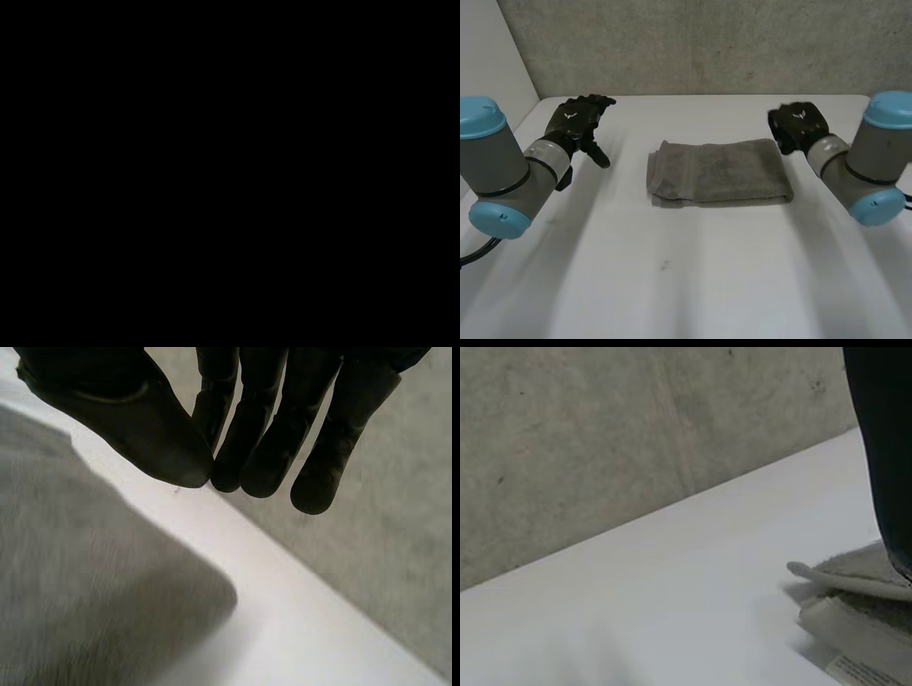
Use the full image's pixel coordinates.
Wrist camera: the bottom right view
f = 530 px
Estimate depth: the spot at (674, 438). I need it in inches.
about 25.0 in
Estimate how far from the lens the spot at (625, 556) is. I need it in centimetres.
about 51.1 cm
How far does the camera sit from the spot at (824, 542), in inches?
about 16.2 in
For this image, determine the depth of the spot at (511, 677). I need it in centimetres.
about 34.8 cm
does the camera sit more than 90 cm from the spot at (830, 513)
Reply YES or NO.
NO
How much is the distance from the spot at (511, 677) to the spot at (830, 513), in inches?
about 11.5 in
